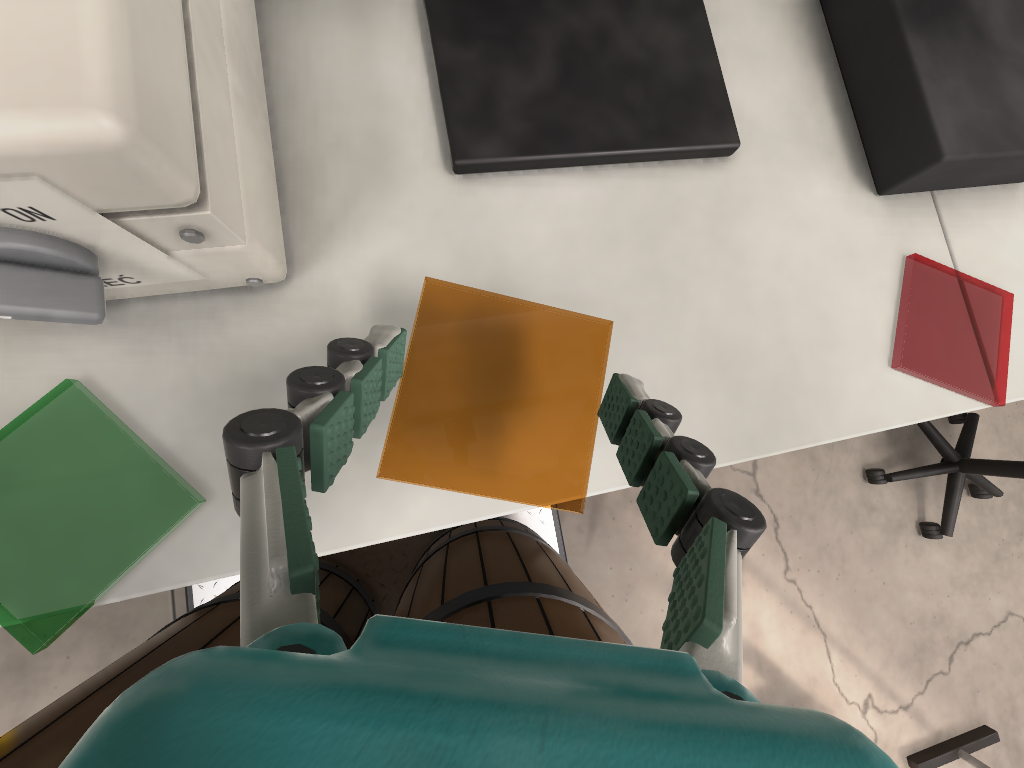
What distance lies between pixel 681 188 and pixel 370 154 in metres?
0.207

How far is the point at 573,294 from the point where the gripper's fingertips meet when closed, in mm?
108

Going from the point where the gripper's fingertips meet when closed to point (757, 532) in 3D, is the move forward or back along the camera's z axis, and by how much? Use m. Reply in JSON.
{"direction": "back", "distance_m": 0.061}

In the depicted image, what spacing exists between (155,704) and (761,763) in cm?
5.6

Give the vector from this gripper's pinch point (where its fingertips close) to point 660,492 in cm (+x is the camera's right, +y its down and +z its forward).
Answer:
(4.6, 3.1, -4.2)

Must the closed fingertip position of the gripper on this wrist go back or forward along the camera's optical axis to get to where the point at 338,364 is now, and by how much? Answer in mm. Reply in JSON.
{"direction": "back", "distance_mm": 31}

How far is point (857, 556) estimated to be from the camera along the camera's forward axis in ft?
3.891

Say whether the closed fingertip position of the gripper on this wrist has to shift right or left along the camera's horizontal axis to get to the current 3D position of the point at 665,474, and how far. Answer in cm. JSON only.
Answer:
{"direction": "right", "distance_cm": 4.7}

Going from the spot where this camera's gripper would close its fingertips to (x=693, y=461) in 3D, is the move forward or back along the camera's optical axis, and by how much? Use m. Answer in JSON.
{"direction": "back", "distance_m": 0.040}

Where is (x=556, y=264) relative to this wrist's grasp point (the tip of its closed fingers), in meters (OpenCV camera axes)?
(0.030, -0.077, 0.083)

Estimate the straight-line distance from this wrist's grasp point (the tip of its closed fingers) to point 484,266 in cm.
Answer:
10.7

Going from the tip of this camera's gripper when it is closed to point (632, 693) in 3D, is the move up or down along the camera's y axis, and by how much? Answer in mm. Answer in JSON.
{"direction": "down", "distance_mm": 34}

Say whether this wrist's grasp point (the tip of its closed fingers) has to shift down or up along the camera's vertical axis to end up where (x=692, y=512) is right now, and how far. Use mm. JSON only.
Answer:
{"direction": "down", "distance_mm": 36}

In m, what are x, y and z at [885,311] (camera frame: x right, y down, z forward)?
(0.272, -0.053, 0.265)

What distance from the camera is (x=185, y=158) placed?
12.7 centimetres

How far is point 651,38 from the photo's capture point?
0.251 m

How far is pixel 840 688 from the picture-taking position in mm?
1121

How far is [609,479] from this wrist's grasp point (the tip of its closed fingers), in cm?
10.8

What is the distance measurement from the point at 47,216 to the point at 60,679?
137.8 cm

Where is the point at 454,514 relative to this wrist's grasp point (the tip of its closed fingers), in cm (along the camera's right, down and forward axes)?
(-3.1, 7.2, 5.5)
